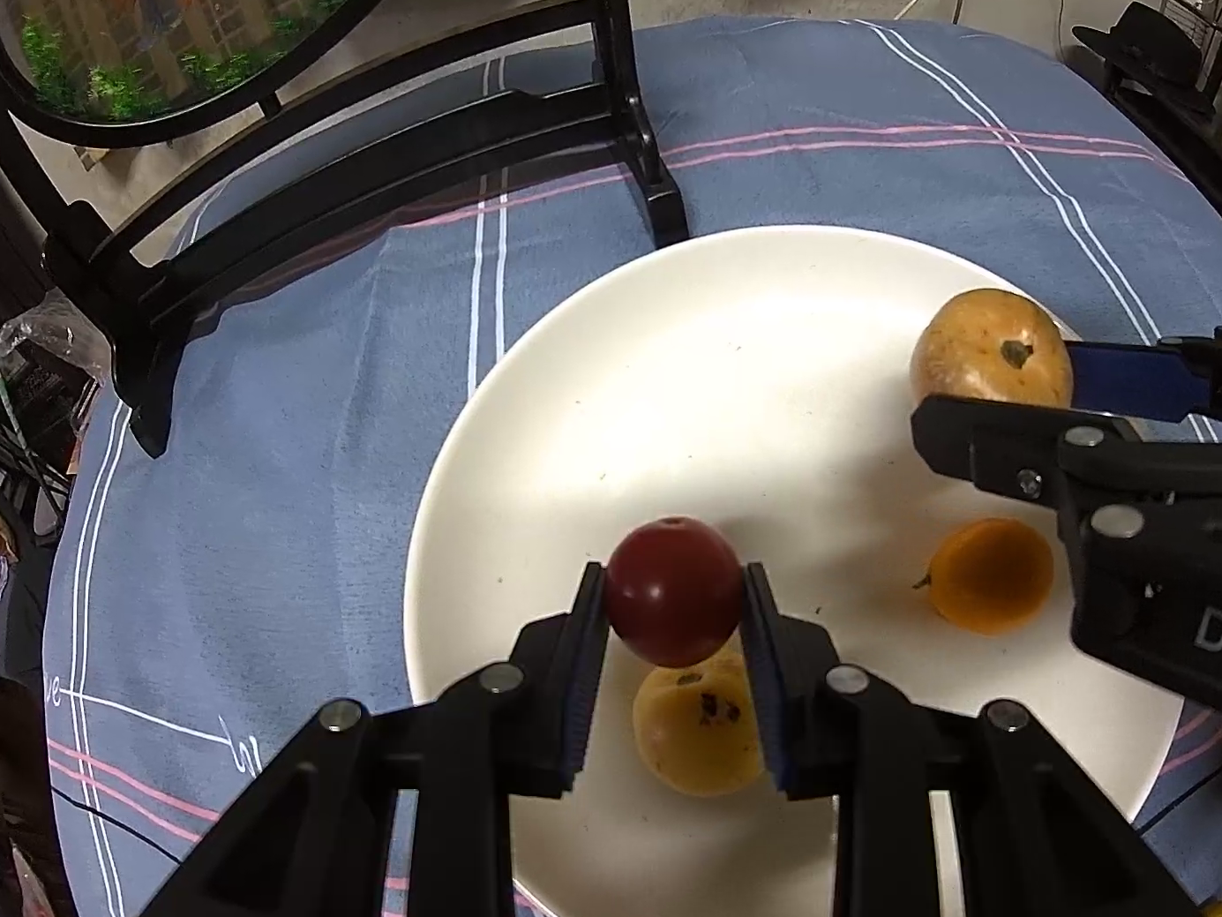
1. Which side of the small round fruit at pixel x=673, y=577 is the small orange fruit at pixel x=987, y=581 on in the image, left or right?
right
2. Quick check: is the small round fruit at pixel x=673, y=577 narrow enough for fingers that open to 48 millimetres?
yep
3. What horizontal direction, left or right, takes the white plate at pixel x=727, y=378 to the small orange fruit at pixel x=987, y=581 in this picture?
right
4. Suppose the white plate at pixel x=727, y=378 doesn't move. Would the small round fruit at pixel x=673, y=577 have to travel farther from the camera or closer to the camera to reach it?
farther
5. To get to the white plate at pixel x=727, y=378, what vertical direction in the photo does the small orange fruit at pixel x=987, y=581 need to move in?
up
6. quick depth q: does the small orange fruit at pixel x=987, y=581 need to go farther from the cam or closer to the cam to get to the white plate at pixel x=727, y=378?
farther
